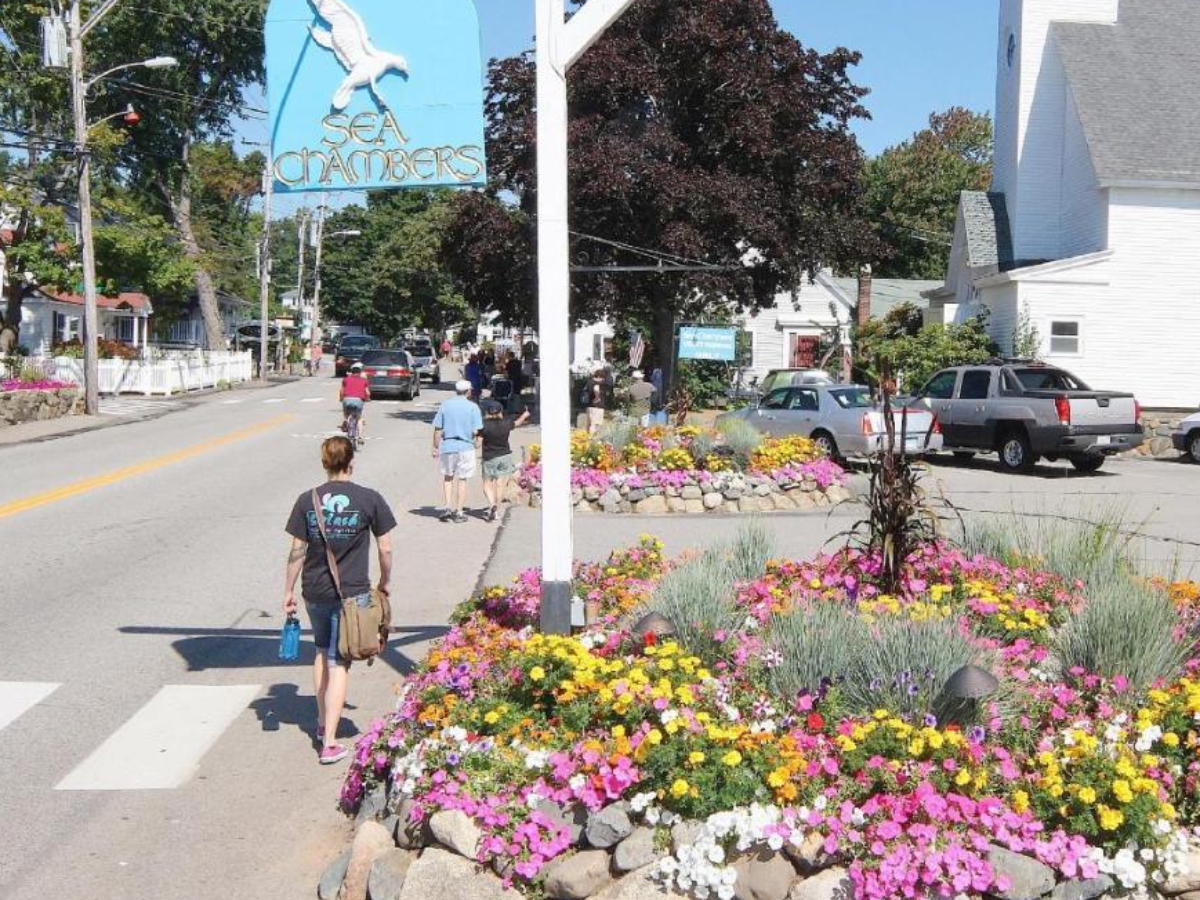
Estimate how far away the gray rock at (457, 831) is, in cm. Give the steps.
Opposite edges: (429, 818), (479, 844)
Physical size ≈ 22.2 cm
Size in pixels = √((479 - 429)² + (844 - 818)²) = 56 px
Focal length ≈ 1360 px
Depth = focal length · physical size / size in pixels = 1360 · 22.2 / 56 = 539.1 cm
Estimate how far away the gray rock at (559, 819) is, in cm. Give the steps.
Opposite edges: (532, 805), (586, 819)
Physical size ≈ 22.2 cm
Size in pixels = √((586 - 532)² + (819 - 805)²) = 56 px
Depth = focal length · physical size / size in pixels = 1360 · 22.2 / 56 = 539.1 cm
